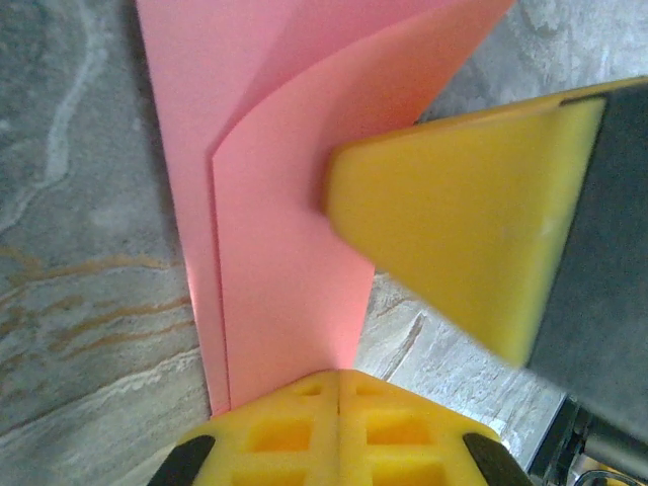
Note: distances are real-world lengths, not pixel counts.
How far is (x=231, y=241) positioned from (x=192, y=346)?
0.019 m

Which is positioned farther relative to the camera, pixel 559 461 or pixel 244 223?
pixel 559 461

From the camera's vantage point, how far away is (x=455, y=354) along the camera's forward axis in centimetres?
14.4

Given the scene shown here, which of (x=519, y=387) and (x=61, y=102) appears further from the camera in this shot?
(x=519, y=387)

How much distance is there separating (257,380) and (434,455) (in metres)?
0.035

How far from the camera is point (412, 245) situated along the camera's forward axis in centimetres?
6.1

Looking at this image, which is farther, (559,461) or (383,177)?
(559,461)

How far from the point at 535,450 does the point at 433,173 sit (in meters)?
0.309

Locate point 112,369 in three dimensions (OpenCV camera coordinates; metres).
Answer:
(-0.032, 0.018, 0.057)

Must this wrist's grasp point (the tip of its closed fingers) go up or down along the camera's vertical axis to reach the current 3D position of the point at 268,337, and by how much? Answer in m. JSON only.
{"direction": "up", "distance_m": 0.017}

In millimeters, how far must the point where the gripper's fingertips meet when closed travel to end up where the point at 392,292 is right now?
30

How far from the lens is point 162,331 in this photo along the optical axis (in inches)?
2.43

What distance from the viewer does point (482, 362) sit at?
6.55 inches

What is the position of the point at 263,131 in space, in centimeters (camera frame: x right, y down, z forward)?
(-1.1, -1.8, 6.4)

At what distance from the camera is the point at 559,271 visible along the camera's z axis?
50 mm

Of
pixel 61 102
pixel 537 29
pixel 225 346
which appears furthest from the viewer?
pixel 537 29

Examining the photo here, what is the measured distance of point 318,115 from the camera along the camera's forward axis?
7.1 cm

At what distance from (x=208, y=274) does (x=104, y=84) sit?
0.030 metres

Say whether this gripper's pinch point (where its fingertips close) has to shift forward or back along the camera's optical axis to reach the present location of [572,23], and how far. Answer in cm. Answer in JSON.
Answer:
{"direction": "forward", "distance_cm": 6.7}

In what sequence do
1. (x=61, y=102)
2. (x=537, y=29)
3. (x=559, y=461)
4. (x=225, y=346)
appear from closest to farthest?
(x=61, y=102) < (x=225, y=346) < (x=537, y=29) < (x=559, y=461)

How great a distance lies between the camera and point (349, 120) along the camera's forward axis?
3.01 inches

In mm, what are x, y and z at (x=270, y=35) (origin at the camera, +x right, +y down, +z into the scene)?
(-9, -32, 61)

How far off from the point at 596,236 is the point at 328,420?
0.049 m

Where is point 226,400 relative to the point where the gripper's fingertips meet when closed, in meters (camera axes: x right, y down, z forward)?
(-0.020, -0.006, -0.020)

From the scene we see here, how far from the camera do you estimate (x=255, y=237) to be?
6.8 cm

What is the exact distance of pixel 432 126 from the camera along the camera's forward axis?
66 millimetres

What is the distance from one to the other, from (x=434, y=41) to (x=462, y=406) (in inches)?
5.36
